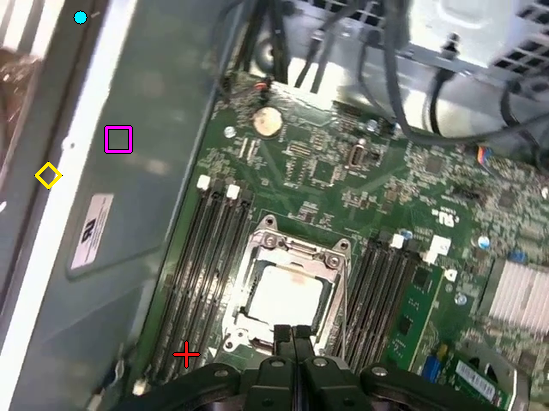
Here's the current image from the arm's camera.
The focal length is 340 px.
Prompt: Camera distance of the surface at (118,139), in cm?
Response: about 12.7 centimetres

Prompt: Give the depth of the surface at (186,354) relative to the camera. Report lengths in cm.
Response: about 24.2 centimetres

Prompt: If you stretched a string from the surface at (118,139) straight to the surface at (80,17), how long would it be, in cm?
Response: about 4.4 centimetres

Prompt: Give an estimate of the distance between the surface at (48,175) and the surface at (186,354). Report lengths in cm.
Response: about 18.7 centimetres

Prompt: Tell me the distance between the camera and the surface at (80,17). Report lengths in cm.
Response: about 9.3 centimetres

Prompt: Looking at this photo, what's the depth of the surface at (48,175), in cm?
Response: about 9.4 centimetres

